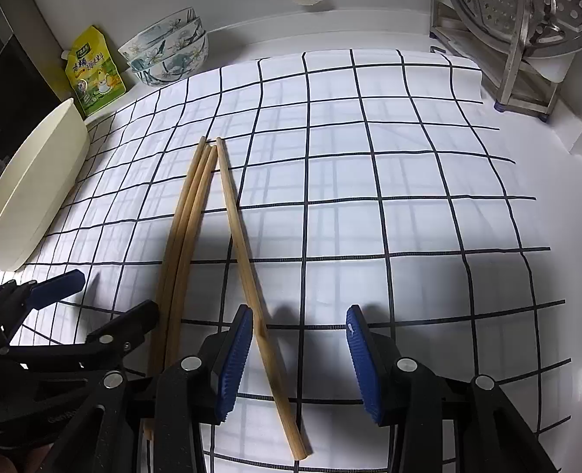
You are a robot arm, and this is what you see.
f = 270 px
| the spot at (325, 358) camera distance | 0.123 meters |
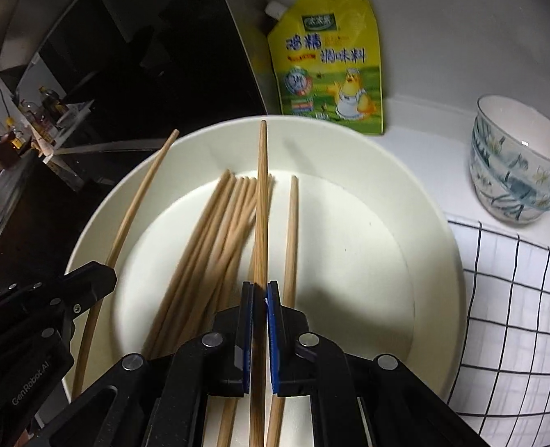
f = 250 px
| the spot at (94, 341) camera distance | 0.162 meters |
